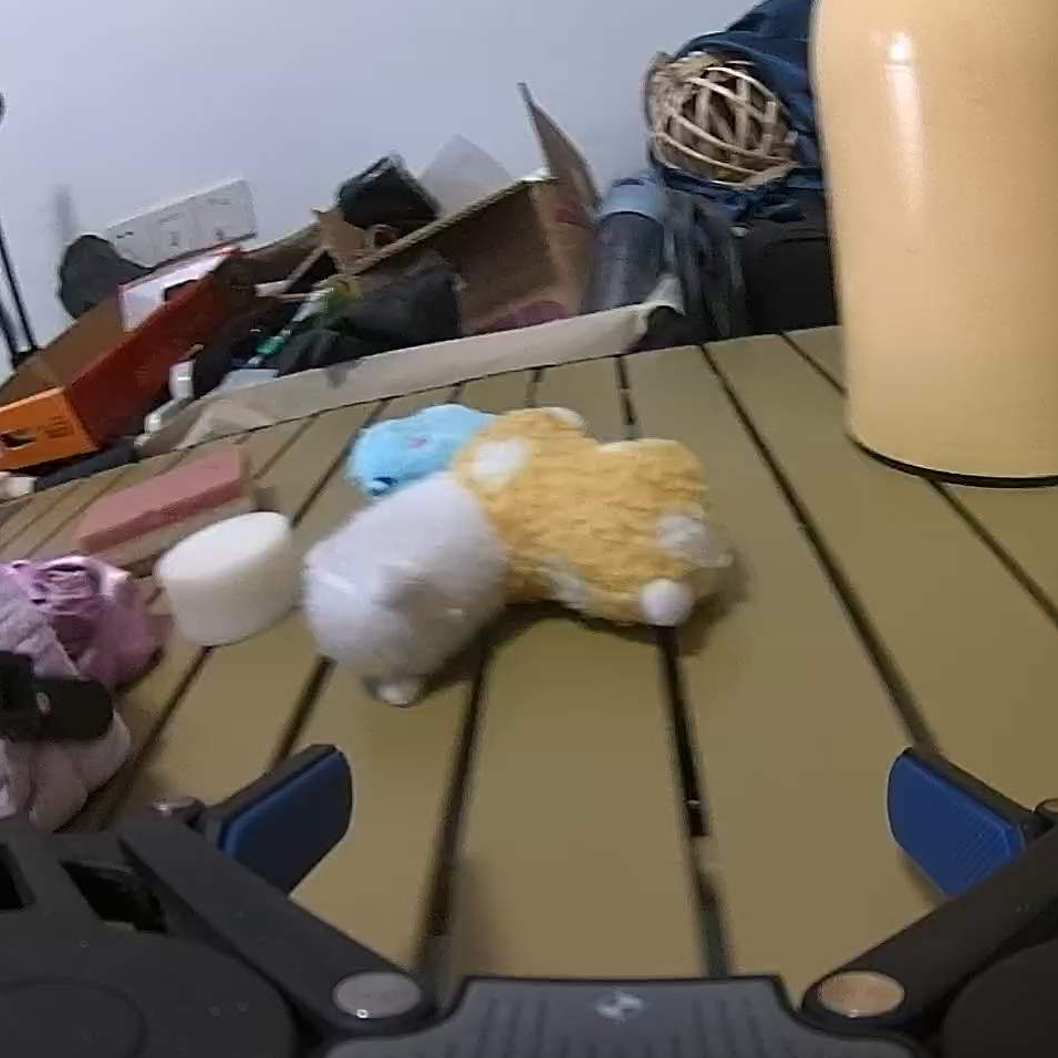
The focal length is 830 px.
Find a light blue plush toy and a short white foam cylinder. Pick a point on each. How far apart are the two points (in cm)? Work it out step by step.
Light blue plush toy: at (396, 453), depth: about 37.2 cm
Short white foam cylinder: at (230, 582), depth: about 29.5 cm
Offset across the image: about 7.5 cm
Depth offset = 37.2 - 29.5 = 7.7 cm
Straight-line distance = sqrt(offset across the image^2 + depth offset^2) = sqrt(7.5^2 + 7.7^2) = 10.7 cm
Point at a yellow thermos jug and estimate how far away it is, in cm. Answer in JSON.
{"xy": [967, 63], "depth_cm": 24.4}
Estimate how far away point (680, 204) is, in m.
0.745
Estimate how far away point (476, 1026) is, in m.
0.052
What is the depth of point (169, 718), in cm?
25.9
